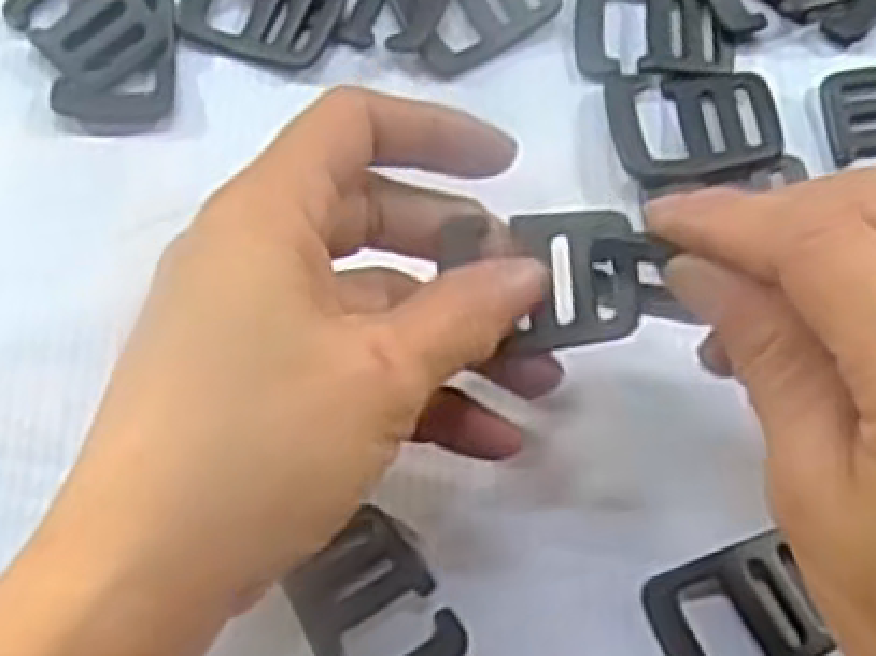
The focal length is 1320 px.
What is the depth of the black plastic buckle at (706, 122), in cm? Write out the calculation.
Edges: (609, 131), (783, 131)
True size: about 4.6 cm
Size in pixels = 783 - 609 = 174 px
Depth = focal length * true size / size in pixels = 1320 * 4.6 / 174 = 34.9 cm
